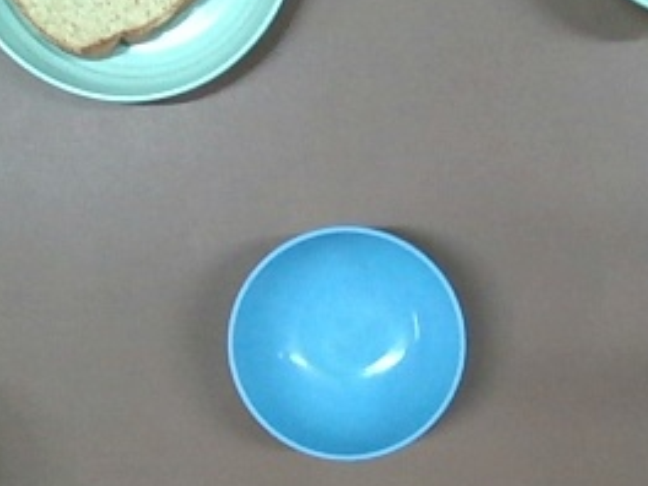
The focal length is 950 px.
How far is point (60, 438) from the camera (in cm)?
60.7
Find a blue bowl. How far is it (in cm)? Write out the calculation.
Location: (344, 325)
Edges: (264, 260), (429, 425)
Apparent size = sqrt((429 - 264)**2 + (425 - 260)**2) = 233 px
Real size ~ 13.5 cm
Distance from the camera = focal length * real size / apparent size = 950 * 13.5 / 233 = 55.0 cm
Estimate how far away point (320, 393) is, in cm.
58.2
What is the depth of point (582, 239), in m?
0.580
